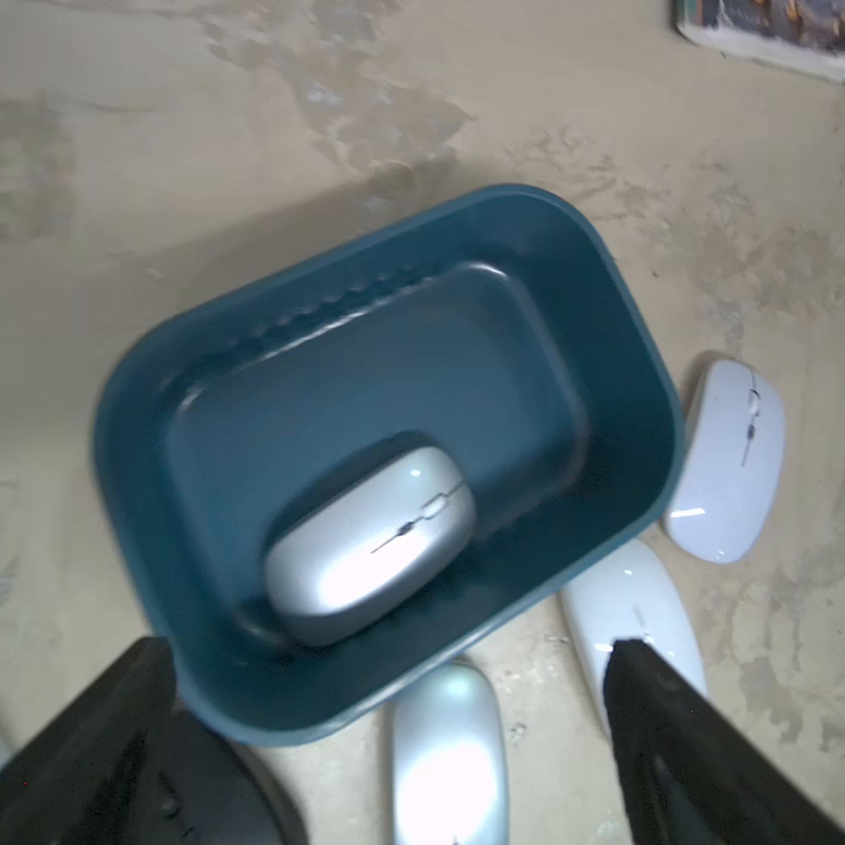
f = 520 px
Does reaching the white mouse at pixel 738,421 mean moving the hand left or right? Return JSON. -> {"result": "right"}
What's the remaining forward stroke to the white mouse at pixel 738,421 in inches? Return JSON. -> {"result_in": 7.8}
